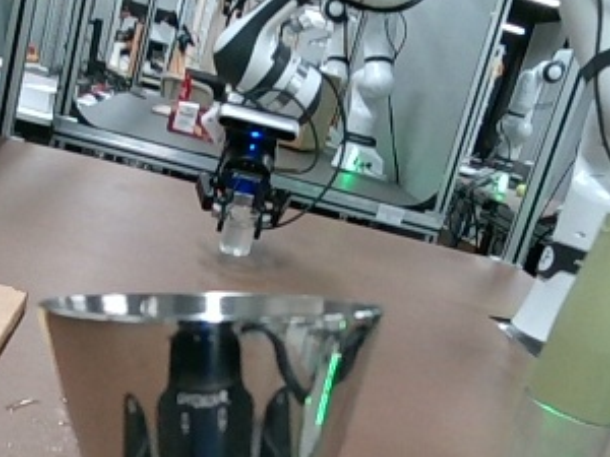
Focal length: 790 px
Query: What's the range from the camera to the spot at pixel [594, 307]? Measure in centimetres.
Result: 58.2 centimetres from the camera.
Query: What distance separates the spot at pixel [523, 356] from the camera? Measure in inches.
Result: 41.5 inches.
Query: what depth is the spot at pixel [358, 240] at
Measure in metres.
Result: That's 1.596 metres.
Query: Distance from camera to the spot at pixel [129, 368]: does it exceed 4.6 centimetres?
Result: yes
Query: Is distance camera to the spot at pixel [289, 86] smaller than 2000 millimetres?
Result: yes
